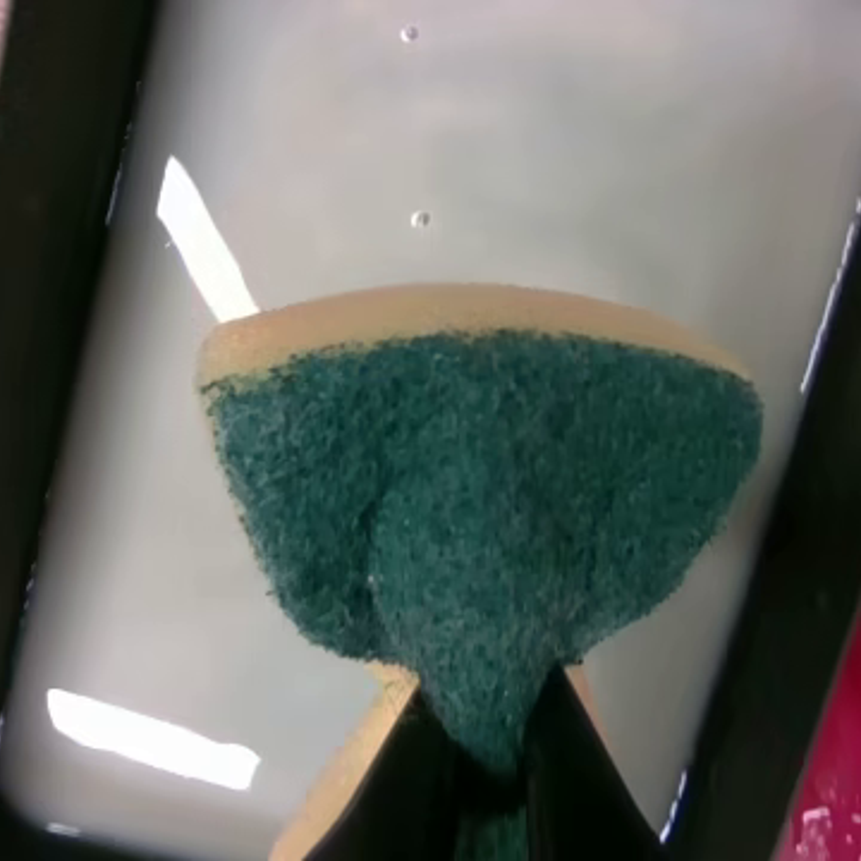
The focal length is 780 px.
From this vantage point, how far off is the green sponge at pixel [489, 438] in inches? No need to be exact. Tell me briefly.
4 inches.
